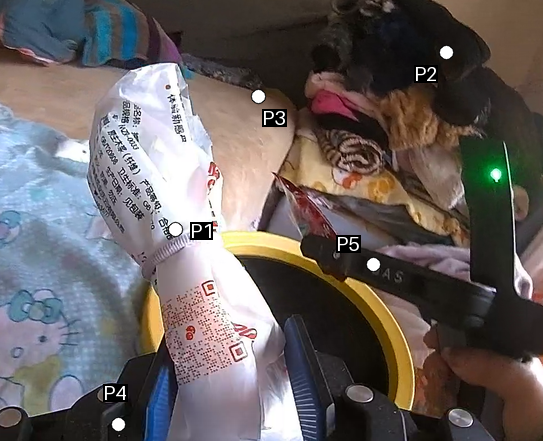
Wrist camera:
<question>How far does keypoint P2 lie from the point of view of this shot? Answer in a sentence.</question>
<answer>From the look of it, keypoint P2 is 31.5 in from the camera.</answer>
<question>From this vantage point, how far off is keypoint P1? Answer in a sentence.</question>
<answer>Relative to the camera, keypoint P1 sits at a depth of 4.6 in.</answer>
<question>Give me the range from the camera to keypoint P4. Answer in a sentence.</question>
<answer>The estimated depth of keypoint P4 from the camera is 2.5 in.</answer>
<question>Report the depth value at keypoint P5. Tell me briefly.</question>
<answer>Keypoint P5 sits 7.2 in from the camera.</answer>
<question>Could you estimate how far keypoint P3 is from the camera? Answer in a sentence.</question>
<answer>Seen from the camera, keypoint P3 lies at a depth of 48.2 in.</answer>
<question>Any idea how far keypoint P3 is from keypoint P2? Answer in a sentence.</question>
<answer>The direct distance between keypoint P3 and keypoint P2 works out to 27.4 in.</answer>
